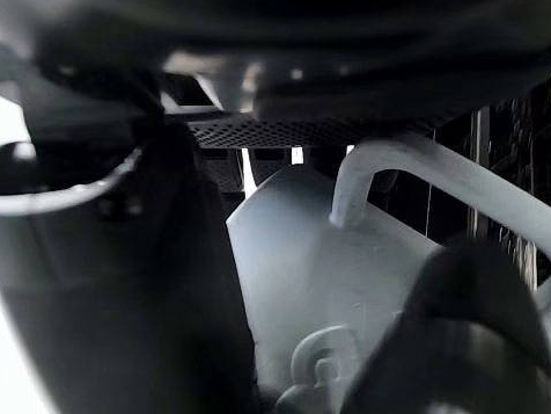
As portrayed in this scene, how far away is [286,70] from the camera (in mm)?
56

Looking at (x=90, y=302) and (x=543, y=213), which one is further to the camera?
(x=543, y=213)

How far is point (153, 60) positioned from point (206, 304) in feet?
0.13

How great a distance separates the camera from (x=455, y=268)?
7.2 cm

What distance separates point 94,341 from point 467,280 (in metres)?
0.07

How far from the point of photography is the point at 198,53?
0.173 ft

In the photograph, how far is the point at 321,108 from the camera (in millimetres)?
65

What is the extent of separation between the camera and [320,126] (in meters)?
0.08

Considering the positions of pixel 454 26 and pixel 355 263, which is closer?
pixel 454 26

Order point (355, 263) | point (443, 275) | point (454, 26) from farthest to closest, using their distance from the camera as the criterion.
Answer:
point (355, 263), point (443, 275), point (454, 26)

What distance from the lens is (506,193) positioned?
0.270 feet

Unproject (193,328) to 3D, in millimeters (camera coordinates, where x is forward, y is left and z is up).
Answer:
(58, 14, -20)

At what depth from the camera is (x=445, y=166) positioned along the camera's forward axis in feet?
0.27

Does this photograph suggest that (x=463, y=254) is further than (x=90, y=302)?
Yes

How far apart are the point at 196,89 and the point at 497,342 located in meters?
0.07

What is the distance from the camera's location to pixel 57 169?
0.186 ft

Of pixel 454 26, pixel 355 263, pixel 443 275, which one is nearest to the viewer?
pixel 454 26

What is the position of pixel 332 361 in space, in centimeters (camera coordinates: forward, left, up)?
(8.6, -1.5, -4.0)

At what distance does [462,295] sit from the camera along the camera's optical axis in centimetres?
6.6

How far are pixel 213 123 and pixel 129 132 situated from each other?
0.03m

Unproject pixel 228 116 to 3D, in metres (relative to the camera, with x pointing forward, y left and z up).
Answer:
(0.078, 0.010, 0.019)

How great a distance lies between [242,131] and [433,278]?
55 millimetres
